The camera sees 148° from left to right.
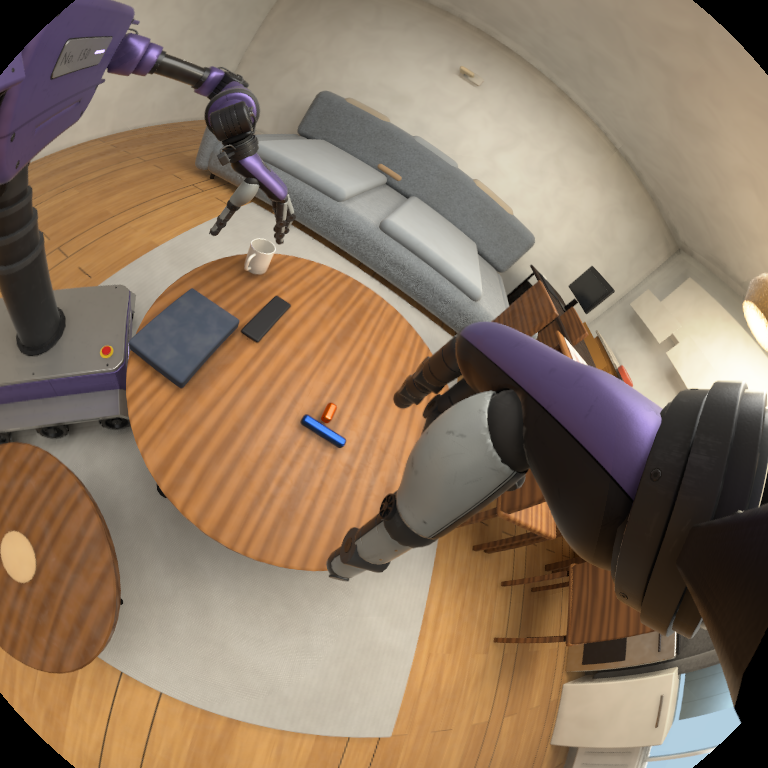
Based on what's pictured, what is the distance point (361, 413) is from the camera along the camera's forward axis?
0.858m

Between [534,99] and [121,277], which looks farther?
[534,99]

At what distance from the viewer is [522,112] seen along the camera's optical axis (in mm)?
2053

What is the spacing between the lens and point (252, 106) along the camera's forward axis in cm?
43.0

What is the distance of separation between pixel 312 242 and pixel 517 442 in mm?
2231

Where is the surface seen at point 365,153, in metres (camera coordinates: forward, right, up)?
(2.523, -0.199, 2.481)

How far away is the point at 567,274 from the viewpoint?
3265mm

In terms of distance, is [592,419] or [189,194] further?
[189,194]

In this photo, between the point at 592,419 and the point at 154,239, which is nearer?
the point at 592,419

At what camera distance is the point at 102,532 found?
1.252ft

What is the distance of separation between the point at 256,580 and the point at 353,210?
219.0cm

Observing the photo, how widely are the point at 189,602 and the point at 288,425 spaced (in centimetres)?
70.0

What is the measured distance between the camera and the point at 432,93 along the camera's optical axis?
2.156m

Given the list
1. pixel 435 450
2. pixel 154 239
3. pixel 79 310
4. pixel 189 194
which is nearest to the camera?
pixel 435 450

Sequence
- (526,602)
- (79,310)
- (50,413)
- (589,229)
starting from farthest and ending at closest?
1. (589,229)
2. (526,602)
3. (79,310)
4. (50,413)

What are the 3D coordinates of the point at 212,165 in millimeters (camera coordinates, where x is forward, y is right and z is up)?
(1619, -1355, 1727)

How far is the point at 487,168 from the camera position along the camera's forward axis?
267.0 centimetres

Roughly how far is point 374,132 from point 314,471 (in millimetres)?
3296

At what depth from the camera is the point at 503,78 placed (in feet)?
5.937

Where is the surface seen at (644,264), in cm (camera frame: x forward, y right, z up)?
(272.5, 357.6, 164.0)

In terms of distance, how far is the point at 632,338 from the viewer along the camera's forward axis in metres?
2.762

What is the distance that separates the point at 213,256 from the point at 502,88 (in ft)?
11.275

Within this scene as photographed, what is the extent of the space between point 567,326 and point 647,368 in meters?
1.573
